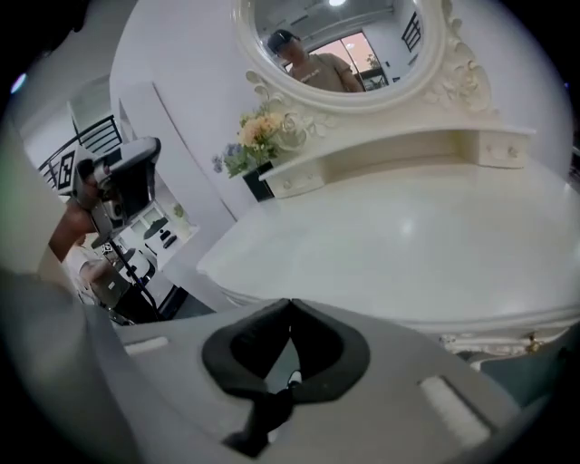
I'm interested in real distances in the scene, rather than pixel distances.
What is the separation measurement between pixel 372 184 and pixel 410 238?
17.0 centimetres

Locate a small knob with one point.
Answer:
(532, 343)

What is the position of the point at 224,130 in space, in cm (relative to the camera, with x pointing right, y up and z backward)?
(-30.6, 46.5, -52.3)

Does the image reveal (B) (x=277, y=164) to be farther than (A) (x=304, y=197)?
Yes

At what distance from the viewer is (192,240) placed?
0.813m

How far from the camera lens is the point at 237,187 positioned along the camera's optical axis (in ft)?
2.524

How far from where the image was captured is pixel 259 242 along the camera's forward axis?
293mm

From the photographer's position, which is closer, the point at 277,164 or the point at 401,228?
the point at 401,228

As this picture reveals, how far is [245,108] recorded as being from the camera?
408 mm

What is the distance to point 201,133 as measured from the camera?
1.936 feet

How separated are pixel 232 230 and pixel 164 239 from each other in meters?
2.004

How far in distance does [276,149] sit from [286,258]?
0.356 meters

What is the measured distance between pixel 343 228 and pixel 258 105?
51.5 cm

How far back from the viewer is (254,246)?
29.4 centimetres

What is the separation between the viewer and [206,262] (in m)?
0.350

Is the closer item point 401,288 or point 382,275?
point 401,288

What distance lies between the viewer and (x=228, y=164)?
526 mm

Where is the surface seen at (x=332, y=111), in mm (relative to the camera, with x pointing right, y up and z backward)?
(118, 331, -304)
